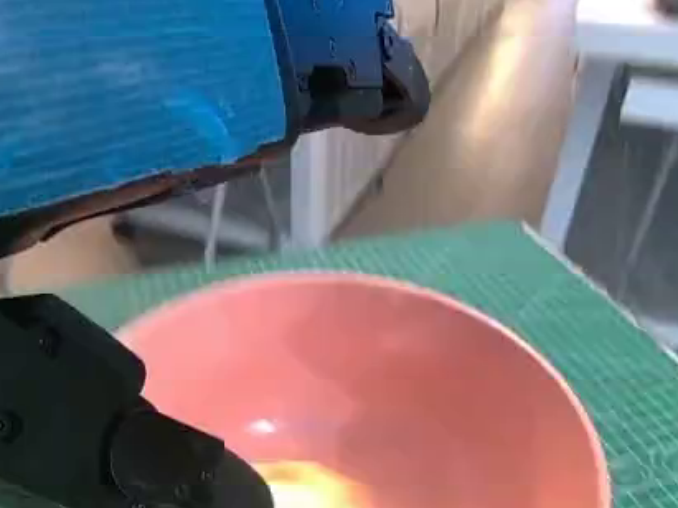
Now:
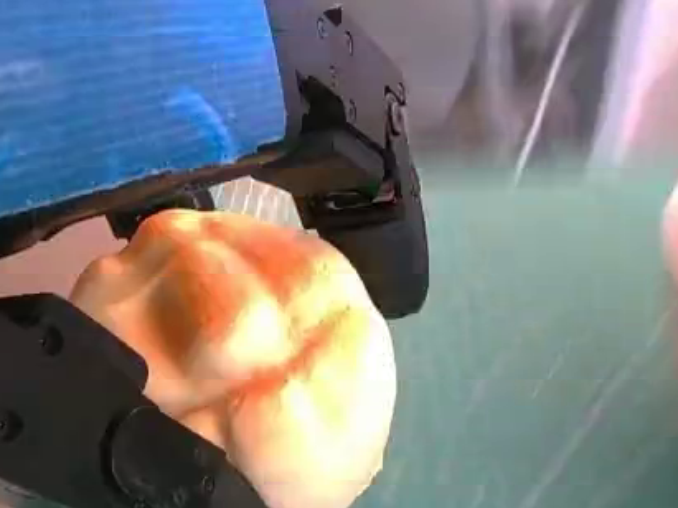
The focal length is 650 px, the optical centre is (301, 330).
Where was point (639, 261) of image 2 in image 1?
hidden
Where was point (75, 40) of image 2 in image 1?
on the gripper
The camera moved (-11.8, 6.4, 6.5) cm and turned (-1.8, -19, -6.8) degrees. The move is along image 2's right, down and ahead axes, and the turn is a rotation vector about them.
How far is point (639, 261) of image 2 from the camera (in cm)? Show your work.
Same point in image 1: hidden, so can't triangulate
Depth by eye ≈ 32.1 cm
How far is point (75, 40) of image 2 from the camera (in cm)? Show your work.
Same point in image 1: it moves with the camera, so can't triangulate
Depth by eye ≈ 5.8 cm
